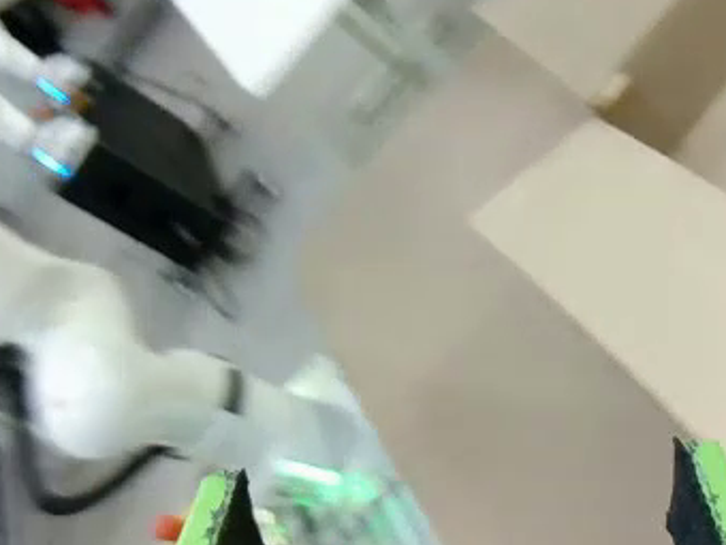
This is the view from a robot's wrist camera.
**Let me know the depth of the point at x=255, y=317.
(1) 2.65 m (2) 5.83 m**
(1) 2.65 m

**Compute the depth of the point at x=109, y=347 in camera coordinates.
(1) 0.48 m (2) 0.71 m**
(2) 0.71 m

**Looking at this photo, is the point at x=690, y=120 farther from the camera than the point at x=30, y=531?
(1) No (2) Yes**
(1) No

